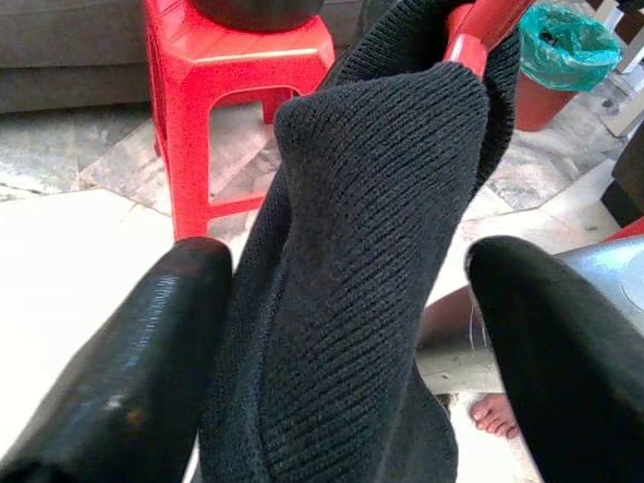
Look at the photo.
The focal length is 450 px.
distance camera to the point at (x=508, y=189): 112.1 centimetres
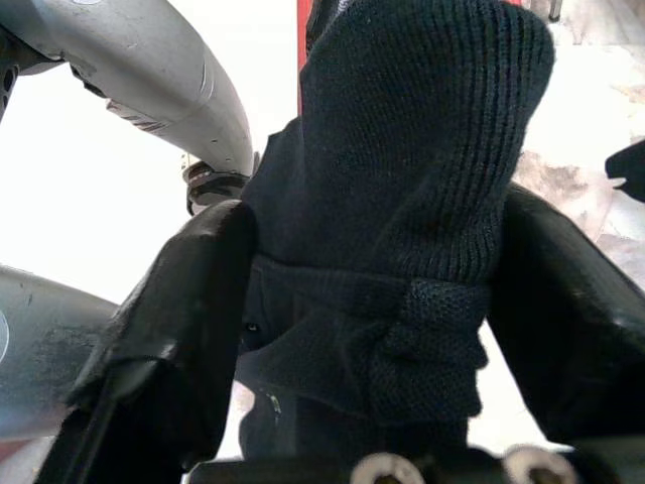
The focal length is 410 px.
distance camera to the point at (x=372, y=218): 7.8 centimetres
